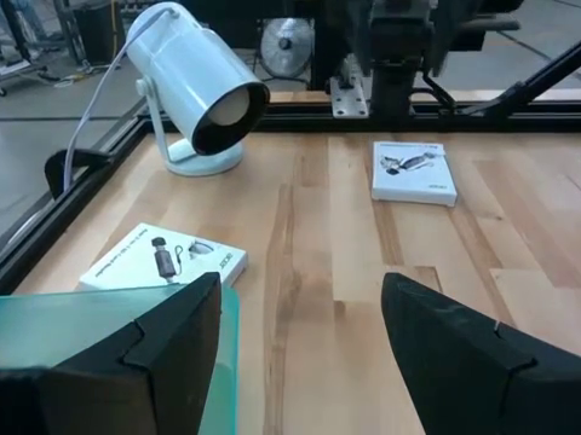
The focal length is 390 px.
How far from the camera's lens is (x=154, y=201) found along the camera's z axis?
1.469ft

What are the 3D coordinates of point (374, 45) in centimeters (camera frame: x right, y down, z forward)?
(10.4, -21.6, 49.7)

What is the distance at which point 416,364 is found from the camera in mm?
88

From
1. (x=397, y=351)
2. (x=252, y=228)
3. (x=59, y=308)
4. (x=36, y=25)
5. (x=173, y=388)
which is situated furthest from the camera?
(x=36, y=25)

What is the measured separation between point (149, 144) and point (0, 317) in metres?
0.380

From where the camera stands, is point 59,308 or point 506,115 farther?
point 506,115

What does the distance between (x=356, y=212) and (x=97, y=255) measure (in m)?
0.266

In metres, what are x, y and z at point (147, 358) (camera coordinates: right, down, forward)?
(-0.022, 0.022, 0.059)

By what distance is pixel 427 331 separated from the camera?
0.083 m

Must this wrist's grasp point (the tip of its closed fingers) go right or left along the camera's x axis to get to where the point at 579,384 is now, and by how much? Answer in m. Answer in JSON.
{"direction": "right", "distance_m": 0.031}

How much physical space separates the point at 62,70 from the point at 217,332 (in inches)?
180.49

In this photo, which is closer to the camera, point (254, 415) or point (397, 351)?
point (397, 351)

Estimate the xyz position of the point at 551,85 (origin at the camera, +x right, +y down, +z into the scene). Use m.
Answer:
(0.349, -0.178, 0.545)

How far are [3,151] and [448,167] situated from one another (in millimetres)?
3079

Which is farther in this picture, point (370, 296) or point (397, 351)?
point (370, 296)

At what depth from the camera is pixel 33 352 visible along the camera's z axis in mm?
247

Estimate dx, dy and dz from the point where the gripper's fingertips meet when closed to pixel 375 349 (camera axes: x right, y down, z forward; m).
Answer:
(0.057, 0.075, 0.175)

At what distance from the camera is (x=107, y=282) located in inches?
12.51

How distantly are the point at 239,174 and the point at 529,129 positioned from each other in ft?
1.381

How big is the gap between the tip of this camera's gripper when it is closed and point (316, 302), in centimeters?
21.7

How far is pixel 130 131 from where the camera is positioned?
569 mm

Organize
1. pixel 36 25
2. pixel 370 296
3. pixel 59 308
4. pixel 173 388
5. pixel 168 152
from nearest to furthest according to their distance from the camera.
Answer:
pixel 173 388 < pixel 59 308 < pixel 370 296 < pixel 168 152 < pixel 36 25

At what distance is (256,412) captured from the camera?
0.246 metres

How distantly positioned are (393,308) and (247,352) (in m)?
0.206

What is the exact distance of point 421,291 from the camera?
93 mm

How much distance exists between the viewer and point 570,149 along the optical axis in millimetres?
537

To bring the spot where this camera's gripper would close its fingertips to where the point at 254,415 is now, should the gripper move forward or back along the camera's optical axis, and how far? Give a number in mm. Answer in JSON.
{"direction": "forward", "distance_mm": 135}
